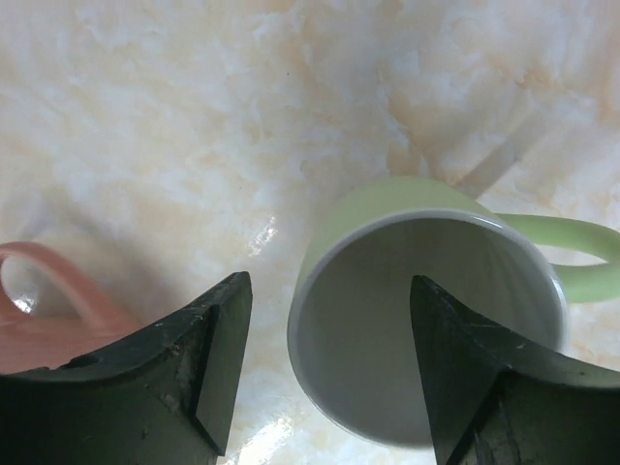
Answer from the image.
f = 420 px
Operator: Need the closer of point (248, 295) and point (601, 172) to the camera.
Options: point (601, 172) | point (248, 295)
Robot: point (248, 295)
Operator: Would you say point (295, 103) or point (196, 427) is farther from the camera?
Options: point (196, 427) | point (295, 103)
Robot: point (295, 103)
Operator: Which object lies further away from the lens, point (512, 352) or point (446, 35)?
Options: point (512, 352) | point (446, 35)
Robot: point (446, 35)
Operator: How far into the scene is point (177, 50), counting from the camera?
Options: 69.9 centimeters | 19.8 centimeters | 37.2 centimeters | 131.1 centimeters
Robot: 19.8 centimeters
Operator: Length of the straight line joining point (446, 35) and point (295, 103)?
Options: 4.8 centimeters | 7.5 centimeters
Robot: 7.5 centimeters
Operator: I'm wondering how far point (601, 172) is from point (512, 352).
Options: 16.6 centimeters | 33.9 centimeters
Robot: 16.6 centimeters
